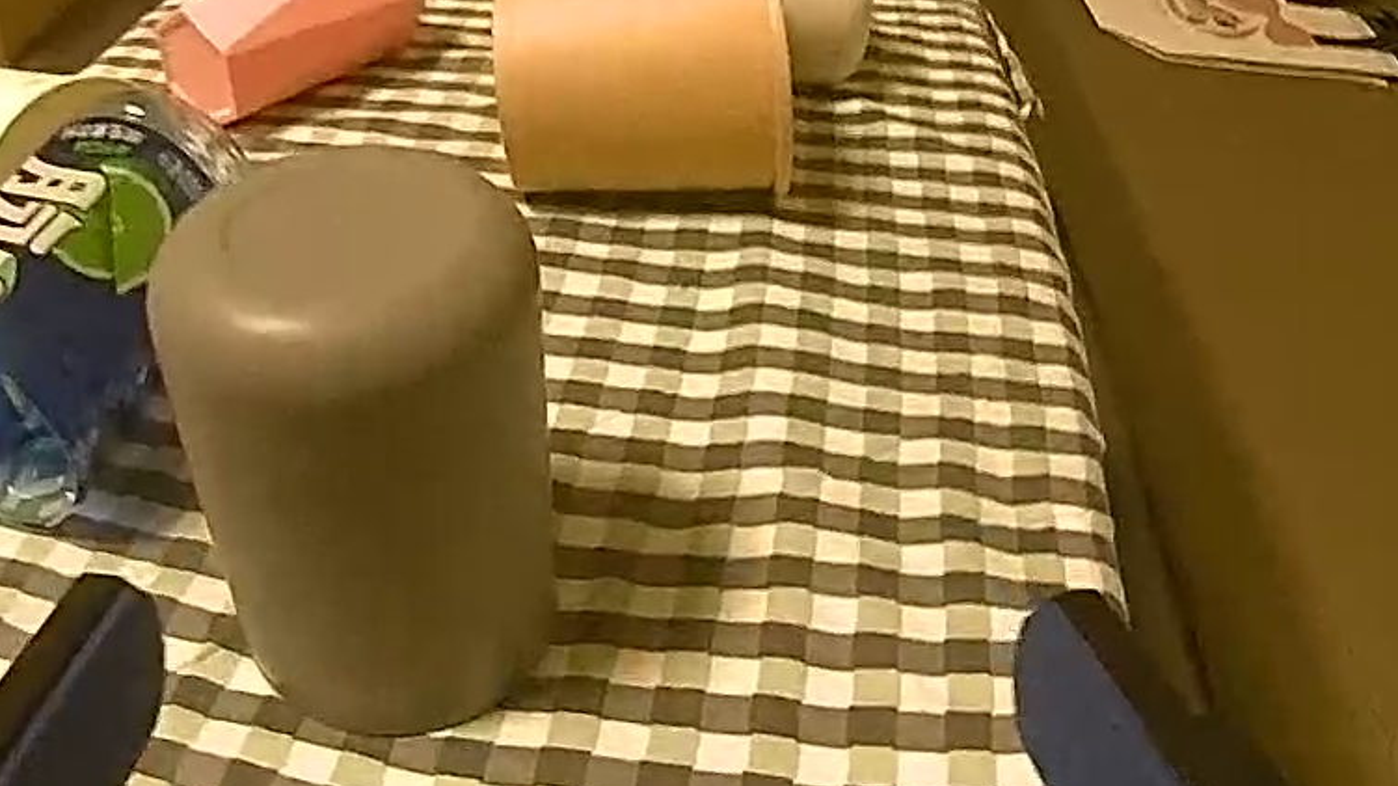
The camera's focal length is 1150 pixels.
Q1. Using pixel coordinates with the origin at the top-left corner, does the plain grey tapered plastic cup near column 350, row 304 have a larger x value than the tan cup near column 641, row 67?
A1. No

Q2. If a cloth is pulled across the picture starting from the right edge, which gets covered first: the plain grey tapered plastic cup near column 350, row 304 or the tan cup near column 641, row 67?
A2. The tan cup

Q3. Compared with the plain grey tapered plastic cup near column 350, row 304, does the tan cup near column 641, row 67 need the focus ring turned more toward infinity?
A3. Yes

Q4. Would a student be correct in claiming the camera is closer to the plain grey tapered plastic cup near column 350, row 304 than to the tan cup near column 641, row 67?
A4. Yes

Q5. Scanning this photo from bottom to top, which do you reach first, the plain grey tapered plastic cup near column 350, row 304 or the tan cup near column 641, row 67?
A5. The plain grey tapered plastic cup

